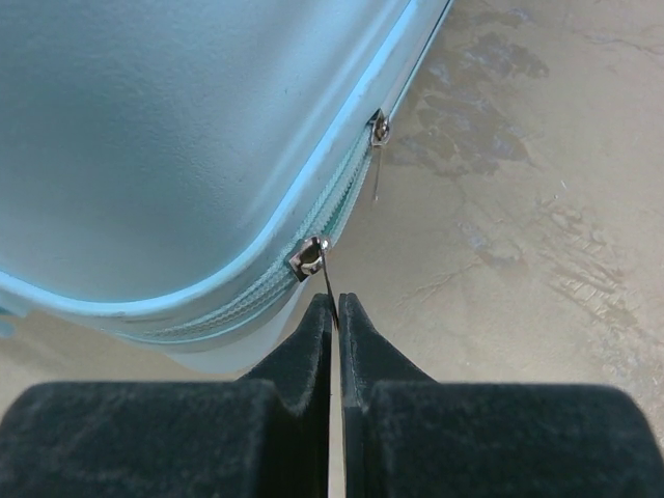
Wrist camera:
farther from camera (the spot at pixel x=485, y=423 vs the slider @ x=308, y=256) - the slider @ x=308, y=256
distance the spot at pixel x=29, y=434 to the slider @ x=308, y=256 - 92 millimetres
depth to the spot at pixel x=362, y=274 - 266 millimetres
the spot at pixel x=353, y=368 z distance from camera - 84 millimetres
the spot at pixel x=408, y=285 ↔ the spot at pixel x=555, y=353 distance - 95 millimetres
